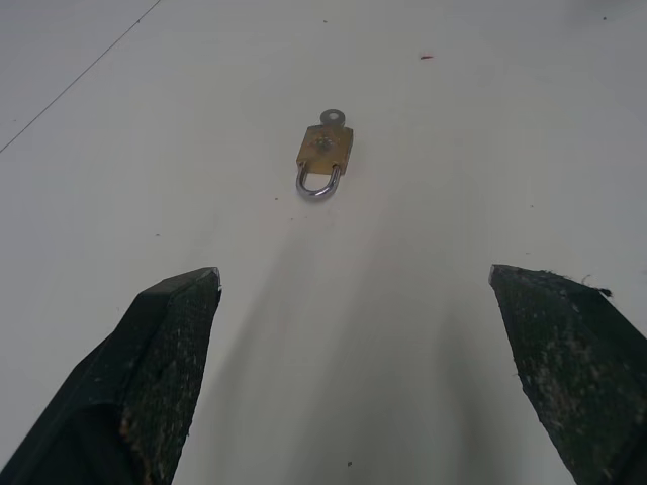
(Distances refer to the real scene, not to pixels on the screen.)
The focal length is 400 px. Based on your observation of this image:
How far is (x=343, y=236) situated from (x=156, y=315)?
109 mm

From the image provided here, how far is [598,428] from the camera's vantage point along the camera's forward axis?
6.5cm

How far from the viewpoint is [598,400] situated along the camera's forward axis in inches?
2.55

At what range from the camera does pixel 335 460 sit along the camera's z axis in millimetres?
129

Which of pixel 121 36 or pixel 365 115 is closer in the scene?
pixel 365 115

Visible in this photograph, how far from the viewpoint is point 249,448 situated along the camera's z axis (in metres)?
0.135

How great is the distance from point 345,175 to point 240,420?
113 mm

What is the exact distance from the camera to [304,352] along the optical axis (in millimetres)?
149

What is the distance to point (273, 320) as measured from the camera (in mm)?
158

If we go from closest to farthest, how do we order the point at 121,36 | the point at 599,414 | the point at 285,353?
the point at 599,414
the point at 285,353
the point at 121,36

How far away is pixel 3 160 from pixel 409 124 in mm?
248

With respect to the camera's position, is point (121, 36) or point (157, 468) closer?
point (157, 468)

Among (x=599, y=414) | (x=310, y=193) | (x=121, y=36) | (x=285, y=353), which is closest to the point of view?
(x=599, y=414)

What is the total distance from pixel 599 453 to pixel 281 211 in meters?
0.145

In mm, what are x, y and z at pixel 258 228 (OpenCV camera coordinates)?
(-30, -7, 181)

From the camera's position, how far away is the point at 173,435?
72mm

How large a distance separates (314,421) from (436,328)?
0.175 feet

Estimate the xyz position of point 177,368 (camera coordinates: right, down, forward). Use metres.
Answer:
(-0.027, 0.023, 0.074)

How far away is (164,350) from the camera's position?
69 millimetres

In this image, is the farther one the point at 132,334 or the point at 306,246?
the point at 306,246

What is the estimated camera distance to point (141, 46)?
0.281 m

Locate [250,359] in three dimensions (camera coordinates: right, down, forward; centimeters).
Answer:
(-2.8, 4.4, 15.2)

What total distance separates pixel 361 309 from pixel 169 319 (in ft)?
0.303
